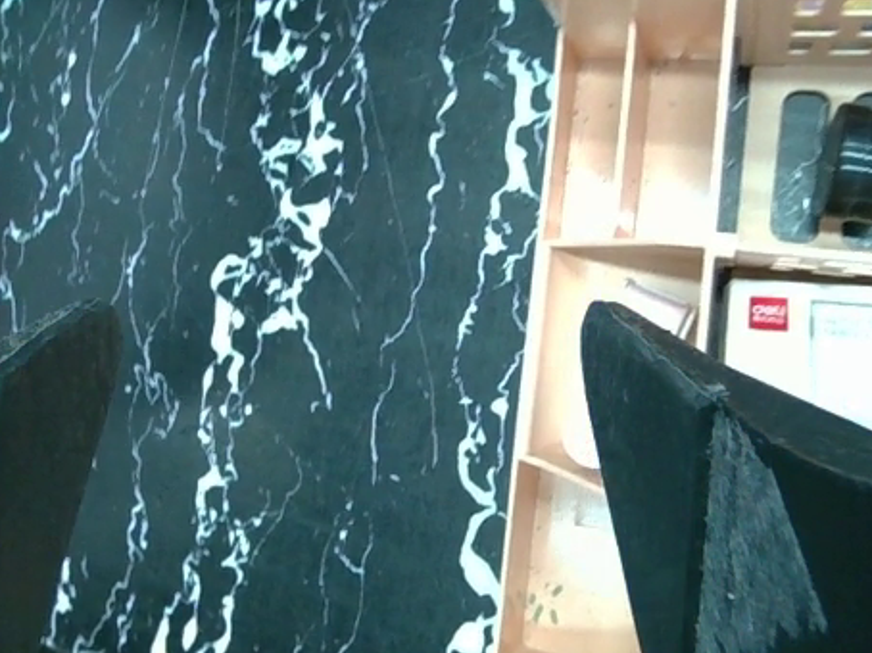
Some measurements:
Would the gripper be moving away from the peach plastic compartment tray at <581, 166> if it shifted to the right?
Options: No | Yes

No

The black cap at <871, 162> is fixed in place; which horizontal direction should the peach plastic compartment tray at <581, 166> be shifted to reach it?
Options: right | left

right

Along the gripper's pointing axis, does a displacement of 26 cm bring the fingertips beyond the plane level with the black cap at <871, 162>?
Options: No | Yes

Yes

